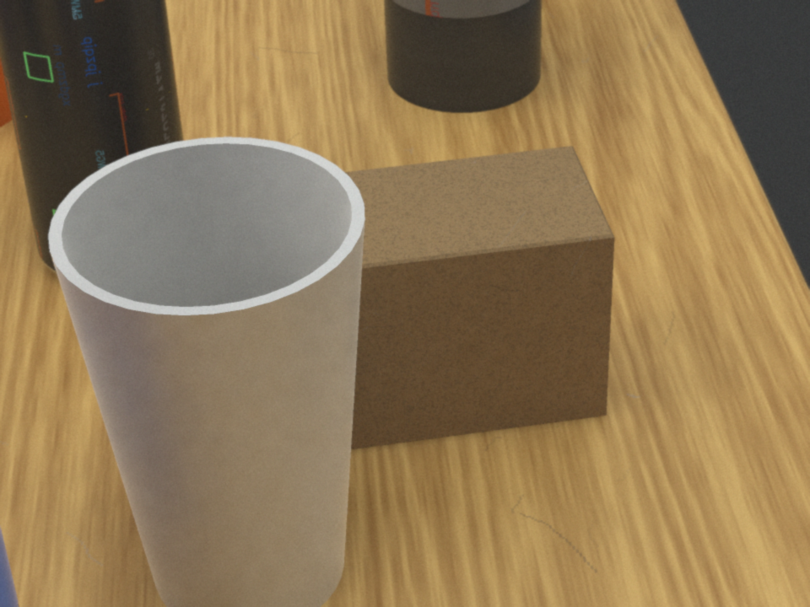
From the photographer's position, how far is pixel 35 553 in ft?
1.58

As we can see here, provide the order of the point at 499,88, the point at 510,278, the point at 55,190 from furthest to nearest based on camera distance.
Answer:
the point at 499,88 > the point at 55,190 > the point at 510,278

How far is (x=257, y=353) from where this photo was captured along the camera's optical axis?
1.278ft

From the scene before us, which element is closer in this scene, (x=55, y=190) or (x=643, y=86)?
(x=55, y=190)

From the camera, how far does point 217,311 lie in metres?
0.38

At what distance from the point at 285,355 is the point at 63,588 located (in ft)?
0.39

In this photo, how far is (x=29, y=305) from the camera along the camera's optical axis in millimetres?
573

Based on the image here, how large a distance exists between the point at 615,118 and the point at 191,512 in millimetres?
291

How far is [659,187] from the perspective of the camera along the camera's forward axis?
0.62m

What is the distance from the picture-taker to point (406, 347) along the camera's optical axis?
0.49 meters

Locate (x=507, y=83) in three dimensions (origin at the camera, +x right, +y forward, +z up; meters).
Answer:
(0.038, 0.659, 0.083)

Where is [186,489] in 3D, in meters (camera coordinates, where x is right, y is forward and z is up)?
(-0.052, 0.418, -0.044)

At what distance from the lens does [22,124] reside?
1.800ft

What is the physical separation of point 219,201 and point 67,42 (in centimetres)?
10.8

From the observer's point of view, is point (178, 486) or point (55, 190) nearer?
point (178, 486)

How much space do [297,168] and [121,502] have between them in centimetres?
12.4

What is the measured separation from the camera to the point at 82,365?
54.7 cm
